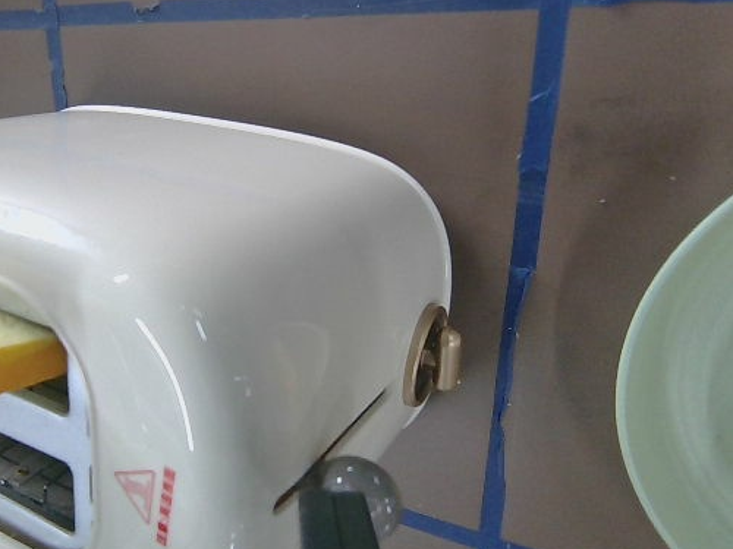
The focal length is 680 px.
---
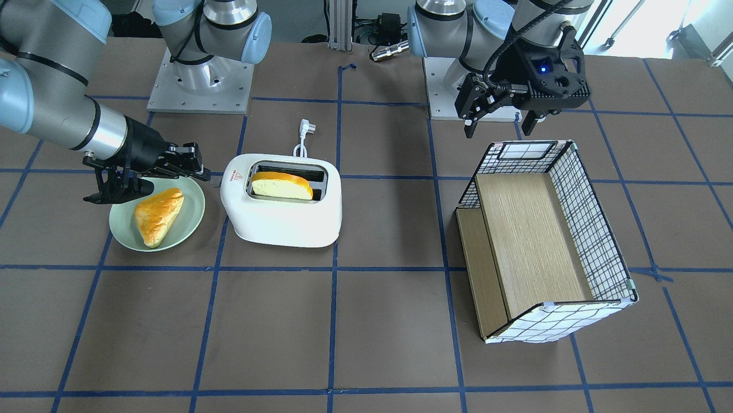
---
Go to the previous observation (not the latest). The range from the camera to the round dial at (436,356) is 0.250 meters.
